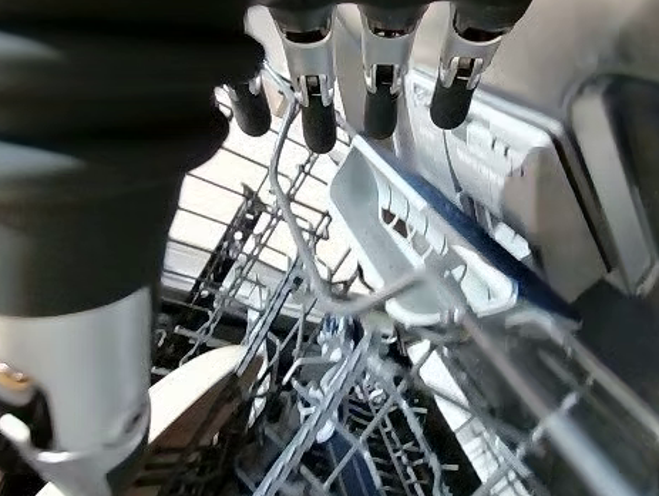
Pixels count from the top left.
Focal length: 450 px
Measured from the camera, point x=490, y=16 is 10 cm away.
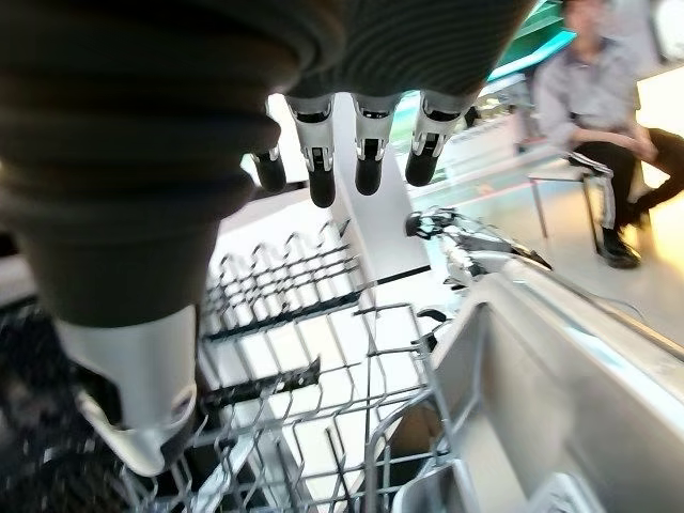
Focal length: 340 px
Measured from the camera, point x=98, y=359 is 7 cm away.
